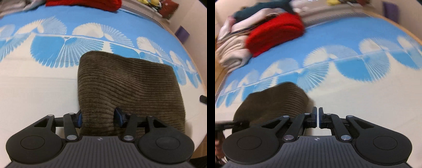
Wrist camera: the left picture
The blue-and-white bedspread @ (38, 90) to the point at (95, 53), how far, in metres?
0.160 metres
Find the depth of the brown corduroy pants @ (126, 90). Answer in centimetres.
16.7 centimetres
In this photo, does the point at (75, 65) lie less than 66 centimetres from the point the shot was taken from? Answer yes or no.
Yes
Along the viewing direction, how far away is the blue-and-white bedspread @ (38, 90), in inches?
8.0 inches
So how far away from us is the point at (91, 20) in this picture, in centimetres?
41.5 centimetres
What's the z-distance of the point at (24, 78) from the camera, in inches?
7.9 inches
